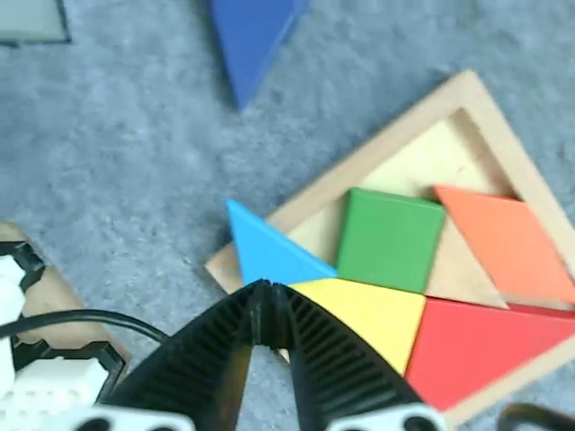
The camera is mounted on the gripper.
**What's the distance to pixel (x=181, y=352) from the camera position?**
about 0.091 m

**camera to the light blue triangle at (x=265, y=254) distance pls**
about 0.148 m

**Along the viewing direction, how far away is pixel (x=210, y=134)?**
about 0.151 m

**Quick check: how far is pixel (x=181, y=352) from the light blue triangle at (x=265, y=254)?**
about 0.061 m

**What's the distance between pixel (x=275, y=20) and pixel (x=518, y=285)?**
about 0.129 m

